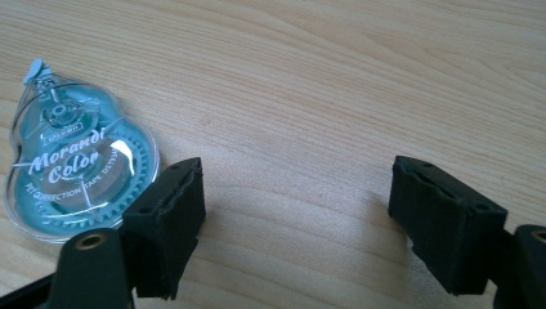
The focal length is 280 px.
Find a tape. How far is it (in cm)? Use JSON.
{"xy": [71, 174], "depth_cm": 9.6}
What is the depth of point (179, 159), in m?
0.119
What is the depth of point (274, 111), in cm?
13.1
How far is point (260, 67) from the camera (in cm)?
14.5
